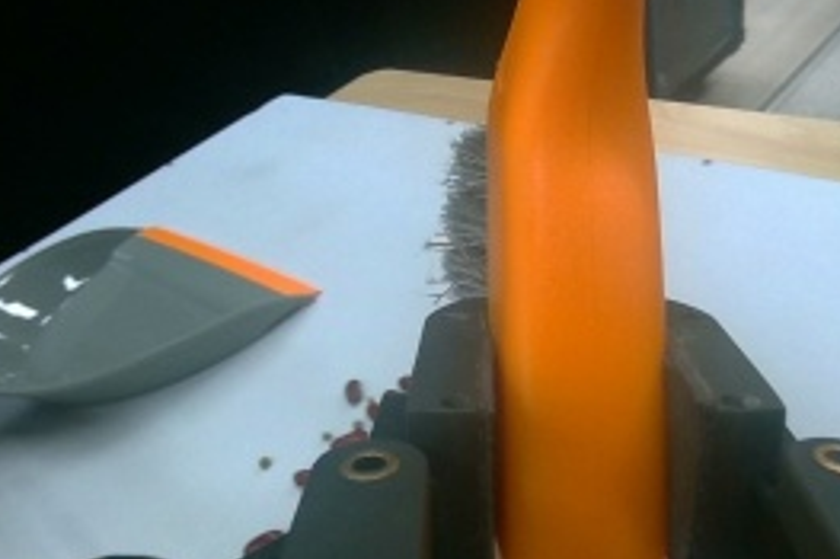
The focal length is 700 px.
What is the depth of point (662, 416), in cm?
8.7
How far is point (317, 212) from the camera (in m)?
0.45
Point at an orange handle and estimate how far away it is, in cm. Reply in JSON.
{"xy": [576, 276], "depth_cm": 7.9}
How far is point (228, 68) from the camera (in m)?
1.22
